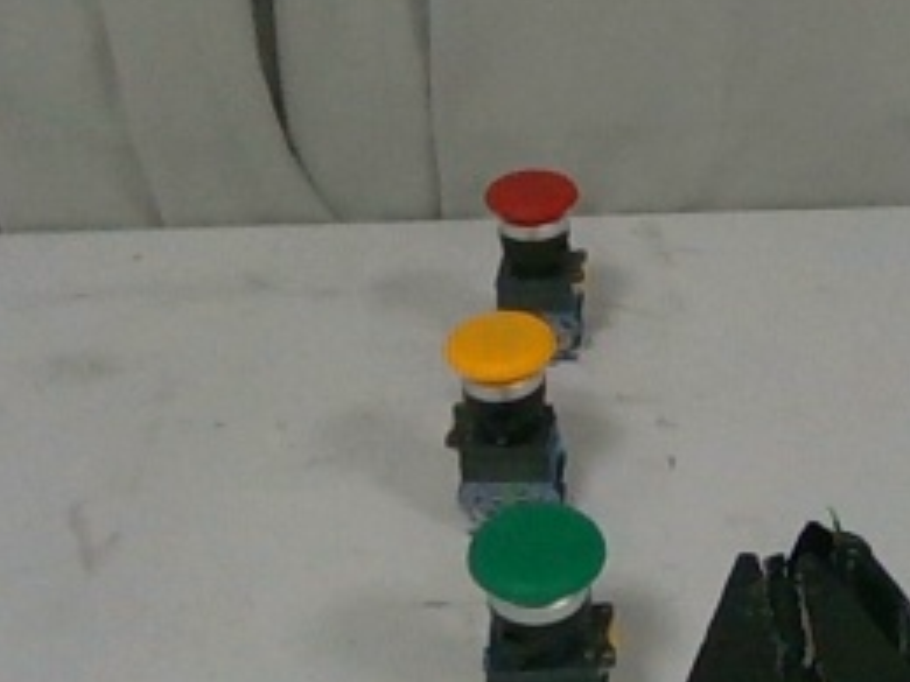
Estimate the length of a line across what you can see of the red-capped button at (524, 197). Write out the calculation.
Actual size ~ 3.7 cm
Edges: (484, 197), (575, 197)
Size in pixels = 575 - 484 = 91 px
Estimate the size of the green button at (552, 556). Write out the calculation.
Actual size ~ 3.6 cm
Edges: (470, 556), (603, 556)
Size in pixels = 603 - 470 = 133 px
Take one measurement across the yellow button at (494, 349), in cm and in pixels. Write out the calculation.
Actual size ~ 3.7 cm
Edges: (446, 349), (554, 349)
Size in pixels = 554 - 446 = 108 px
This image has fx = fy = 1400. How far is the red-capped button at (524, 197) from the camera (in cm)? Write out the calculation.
Distance = focal length * actual size / size in pixels = 1400 * 3.7 / 91 = 56.9 cm
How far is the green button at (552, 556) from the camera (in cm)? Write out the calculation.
Distance = focal length * actual size / size in pixels = 1400 * 3.6 / 133 = 37.9 cm
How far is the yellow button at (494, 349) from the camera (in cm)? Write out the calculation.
Distance = focal length * actual size / size in pixels = 1400 * 3.7 / 108 = 48.0 cm
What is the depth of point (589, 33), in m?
0.635
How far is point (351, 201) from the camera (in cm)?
70.2
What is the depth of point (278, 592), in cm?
48.0
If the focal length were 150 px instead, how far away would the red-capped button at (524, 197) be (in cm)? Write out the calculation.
Distance = focal length * actual size / size in pixels = 150 * 3.7 / 91 = 6.1 cm
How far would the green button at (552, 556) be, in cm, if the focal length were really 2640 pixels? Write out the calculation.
Distance = focal length * actual size / size in pixels = 2640 * 3.6 / 133 = 71.5 cm
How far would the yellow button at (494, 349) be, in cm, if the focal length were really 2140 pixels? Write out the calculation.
Distance = focal length * actual size / size in pixels = 2140 * 3.7 / 108 = 73.3 cm
